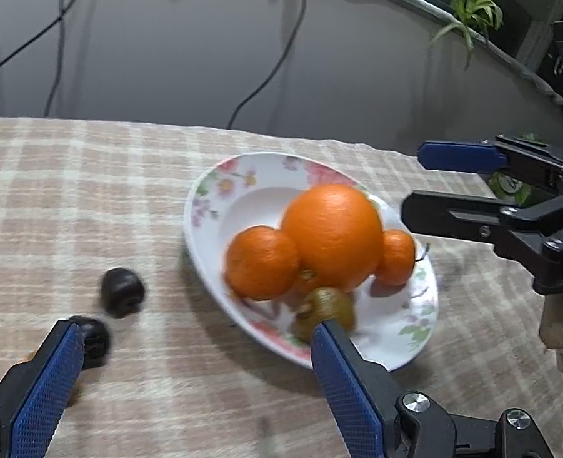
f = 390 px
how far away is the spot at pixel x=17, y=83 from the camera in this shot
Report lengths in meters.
0.369 meters

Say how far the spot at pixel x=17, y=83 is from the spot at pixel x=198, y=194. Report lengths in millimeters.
344 millimeters

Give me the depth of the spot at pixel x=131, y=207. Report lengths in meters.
0.244 meters

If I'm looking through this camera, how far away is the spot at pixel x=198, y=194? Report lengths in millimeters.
228 millimeters

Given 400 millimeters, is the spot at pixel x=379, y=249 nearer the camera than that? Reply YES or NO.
YES

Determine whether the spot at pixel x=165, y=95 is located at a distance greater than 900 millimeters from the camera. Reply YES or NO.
NO

